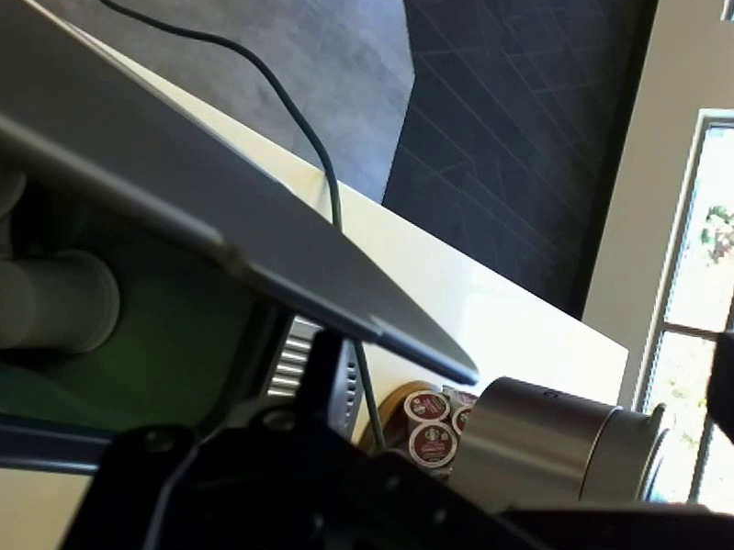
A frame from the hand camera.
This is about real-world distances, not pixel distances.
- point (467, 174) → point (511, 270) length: 27 in
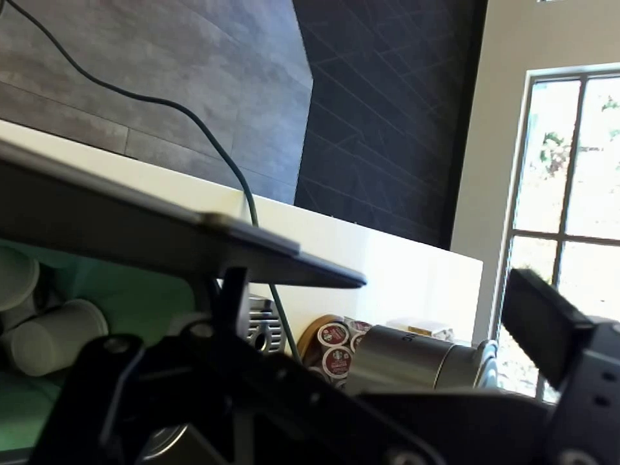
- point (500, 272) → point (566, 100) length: 55 in
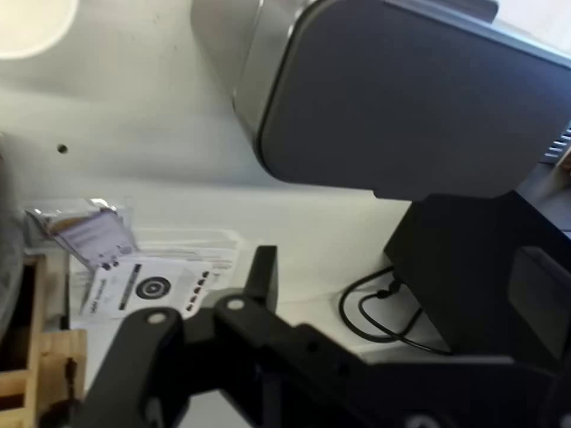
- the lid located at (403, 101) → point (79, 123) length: 12 in
